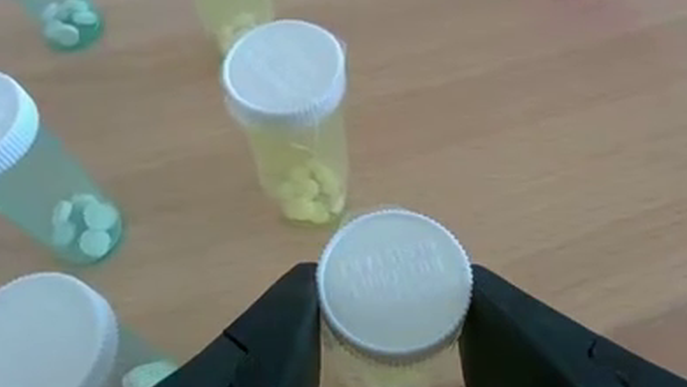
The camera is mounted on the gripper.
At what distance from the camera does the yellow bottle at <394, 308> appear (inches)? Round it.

4 inches from the camera.

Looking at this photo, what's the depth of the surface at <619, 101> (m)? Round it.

The depth is 0.19 meters.

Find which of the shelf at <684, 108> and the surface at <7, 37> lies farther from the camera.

I'd go with the surface at <7, 37>.

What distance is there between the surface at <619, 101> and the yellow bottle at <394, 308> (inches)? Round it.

I'd say 5 inches.

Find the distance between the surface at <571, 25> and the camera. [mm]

The surface at <571, 25> sits about 206 millimeters away.

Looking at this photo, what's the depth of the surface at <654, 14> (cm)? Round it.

The camera is 21 centimeters from the surface at <654, 14>.

